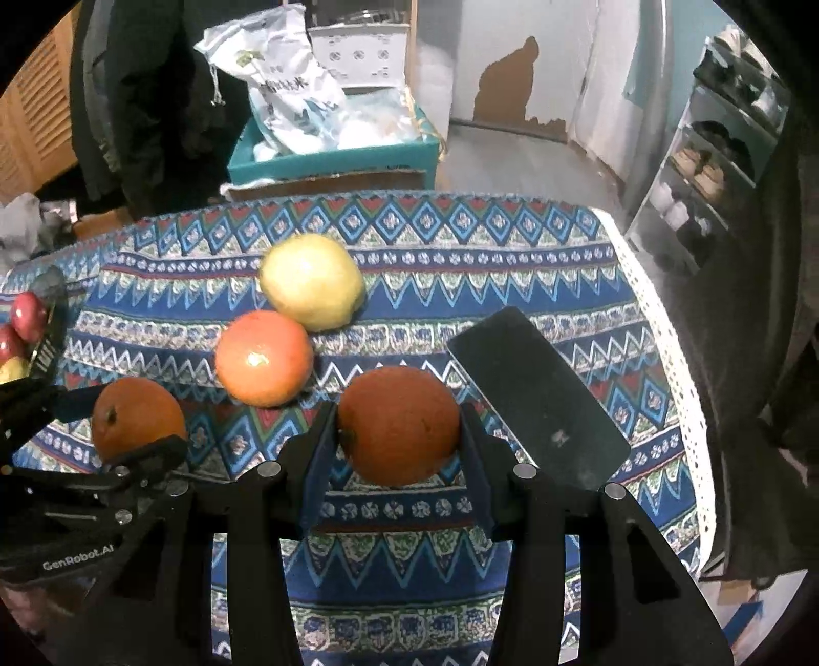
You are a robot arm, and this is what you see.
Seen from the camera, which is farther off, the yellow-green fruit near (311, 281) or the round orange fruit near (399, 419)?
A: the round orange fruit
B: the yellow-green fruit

B: the yellow-green fruit

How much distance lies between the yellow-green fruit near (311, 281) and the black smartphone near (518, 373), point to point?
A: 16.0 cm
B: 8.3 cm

A: 16.0 cm

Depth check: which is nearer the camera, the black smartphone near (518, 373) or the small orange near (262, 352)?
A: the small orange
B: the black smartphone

A: the small orange

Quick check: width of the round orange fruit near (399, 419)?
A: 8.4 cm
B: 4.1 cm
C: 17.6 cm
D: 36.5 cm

B: 4.1 cm

